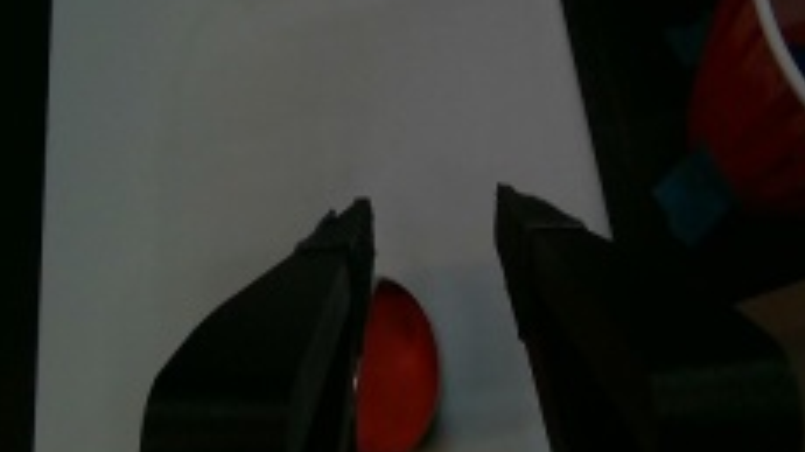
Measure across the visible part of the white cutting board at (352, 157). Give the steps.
Physical size ≈ 25.9 cm
Edge pixels: (51, 145), (593, 167)
Apparent size = sqrt((593 - 51)^2 + (167 - 145)^2) = 542 px
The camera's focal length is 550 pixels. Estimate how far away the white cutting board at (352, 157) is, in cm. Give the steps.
Depth = focal length * physical size / apparent size = 550 * 25.9 / 542 = 26.3 cm
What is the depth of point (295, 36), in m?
0.27
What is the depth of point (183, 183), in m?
0.26
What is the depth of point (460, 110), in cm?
24.3
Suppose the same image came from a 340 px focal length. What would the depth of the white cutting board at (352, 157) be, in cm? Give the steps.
Depth = focal length * physical size / apparent size = 340 * 25.9 / 542 = 16.2 cm
